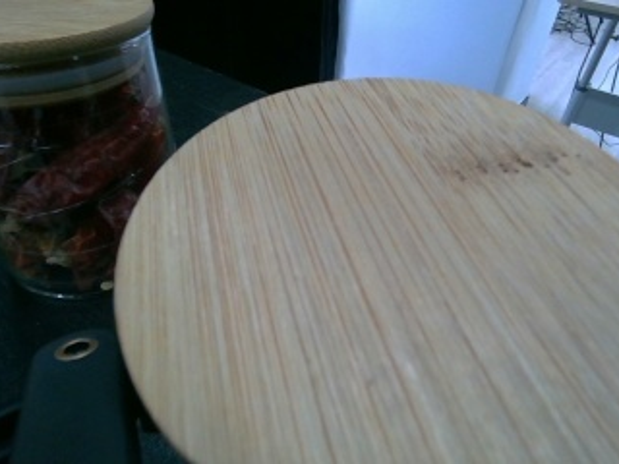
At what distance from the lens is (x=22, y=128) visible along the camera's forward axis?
0.364ft

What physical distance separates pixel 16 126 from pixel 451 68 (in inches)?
68.48

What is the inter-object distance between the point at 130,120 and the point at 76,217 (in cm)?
3.4

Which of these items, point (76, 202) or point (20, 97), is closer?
point (20, 97)

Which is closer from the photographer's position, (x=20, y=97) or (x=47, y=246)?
(x=20, y=97)

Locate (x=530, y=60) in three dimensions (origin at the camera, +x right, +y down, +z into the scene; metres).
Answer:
(1.032, -0.798, 1.882)

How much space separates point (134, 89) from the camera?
124 mm

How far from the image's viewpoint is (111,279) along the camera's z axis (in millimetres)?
148

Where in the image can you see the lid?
(412, 281)

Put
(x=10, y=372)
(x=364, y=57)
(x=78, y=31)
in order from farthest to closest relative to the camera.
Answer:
(x=364, y=57) → (x=10, y=372) → (x=78, y=31)

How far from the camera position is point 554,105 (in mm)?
2253

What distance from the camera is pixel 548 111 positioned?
7.199ft

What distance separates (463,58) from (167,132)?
1675 mm

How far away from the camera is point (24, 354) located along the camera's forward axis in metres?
0.132

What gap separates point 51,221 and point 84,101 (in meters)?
0.039

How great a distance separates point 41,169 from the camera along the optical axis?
120 mm

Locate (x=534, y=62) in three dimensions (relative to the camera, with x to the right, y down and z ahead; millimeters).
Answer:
(1119, -841, 2004)

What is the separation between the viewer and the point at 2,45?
0.095 metres
